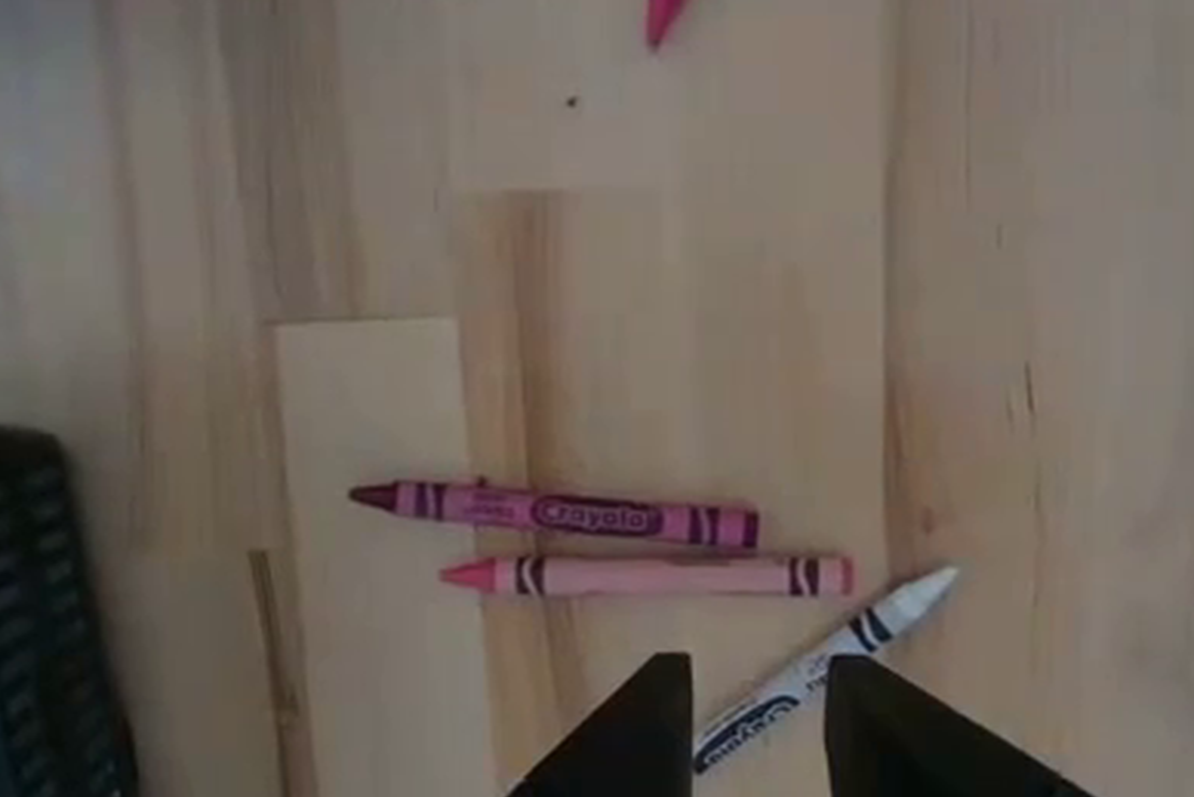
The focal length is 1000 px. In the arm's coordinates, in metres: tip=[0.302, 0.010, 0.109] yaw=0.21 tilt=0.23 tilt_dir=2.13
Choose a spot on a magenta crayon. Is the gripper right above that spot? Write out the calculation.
Magenta crayon: at (712, 524)
Spot straight below the gripper: (775, 544)
Gap right in the picture ≈ -0.013 m
Gap up in the picture ≈ 0.005 m
Picture right, in the arm's axes = (cos(yaw), sin(yaw)) = (cos(0.21), sin(0.21)) = (0.978, 0.208)
Picture up, in the arm's axes = (-sin(yaw), cos(yaw)) = (-0.208, 0.978)
Move = gap right × picture right + gap up × picture up = -0.013 × (0.978, 0.208) + 0.005 × (-0.208, 0.978) = (-0.014, 0.002) m
New position = tip + move = (0.302, 0.010) + (-0.014, 0.002) = (0.288, 0.012) m
Length of the move = √((-0.014)² + 0.002²) = 0.014 m
Lined up (within 0.02 m)? 0.014 < 0.02, so yes
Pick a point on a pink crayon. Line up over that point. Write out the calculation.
Pink crayon: at (533, 576)
Spot straight below the gripper: (775, 544)
Gap right in the picture ≈ -0.054 m
Gap up in the picture ≈ -0.007 m
Picture right, in the arm's axes = (cos(yaw), sin(yaw)) = (cos(0.21), sin(0.21)) = (0.978, 0.208)
Picture up, in the arm's axes = (-sin(yaw), cos(yaw)) = (-0.208, 0.978)
Move = gap right × picture right + gap up × picture up = -0.054 × (0.978, 0.208) + (-0.007) × (-0.208, 0.978) = (-0.051, -0.018) m
New position = tip + move = (0.302, 0.010) + (-0.051, -0.018) = (0.251, -0.008) m
Length of the move = √((-0.051)² + (-0.018)²) = 0.054 m
Already lined up (within 0.02 m)? 0.054 ≥ 0.02, so no
